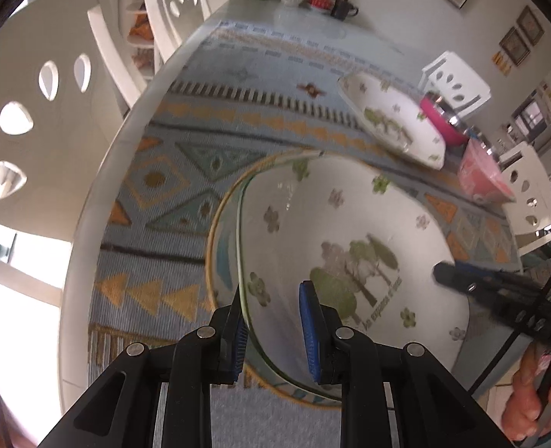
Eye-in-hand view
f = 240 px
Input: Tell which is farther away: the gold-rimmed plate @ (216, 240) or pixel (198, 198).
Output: pixel (198, 198)
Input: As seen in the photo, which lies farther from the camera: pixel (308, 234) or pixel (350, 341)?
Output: pixel (308, 234)
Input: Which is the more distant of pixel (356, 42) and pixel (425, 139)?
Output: pixel (356, 42)
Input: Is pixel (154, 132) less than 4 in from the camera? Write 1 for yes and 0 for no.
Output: 0
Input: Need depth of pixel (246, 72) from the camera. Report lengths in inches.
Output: 10.8
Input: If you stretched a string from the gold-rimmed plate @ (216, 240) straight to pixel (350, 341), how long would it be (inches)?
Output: 3.3
